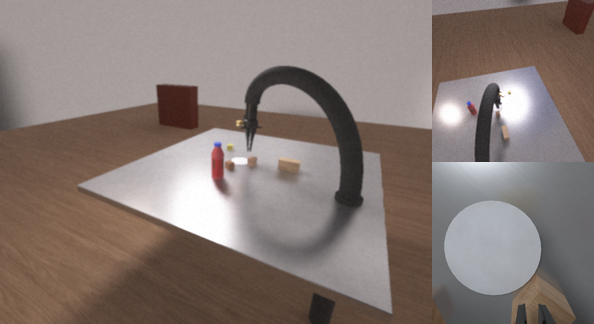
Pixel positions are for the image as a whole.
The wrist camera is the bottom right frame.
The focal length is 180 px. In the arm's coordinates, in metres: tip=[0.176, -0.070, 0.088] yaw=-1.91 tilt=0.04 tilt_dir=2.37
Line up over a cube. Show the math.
Cube: pixel (543, 296)
Going straight down, the gripper lands at: (527, 278)
Gap right in the image ≈ 0.010 m
Gap up in the image ≈ -0.002 m
Image right, in the arm's axes = (cos(yaw), sin(yaw)) = (cos(-1.91), sin(-1.91)) = (-0.333, -0.943)
Image up, in the arm's axes = (-sin(yaw), cos(yaw)) = (0.943, -0.333)
Move = gap right × image right + gap up × image up = 0.010 × (-0.333, -0.943) + (-0.002) × (0.943, -0.333) = (-0.005, -0.009) m
New position = tip + move = (0.176, -0.070) + (-0.005, -0.009) = (0.171, -0.079) m
Distance to move = √((-0.005)² + (-0.009)²) = 0.010 m
Lined up to begin with (within 0.02 m)? 0.010 < 0.02, so yes
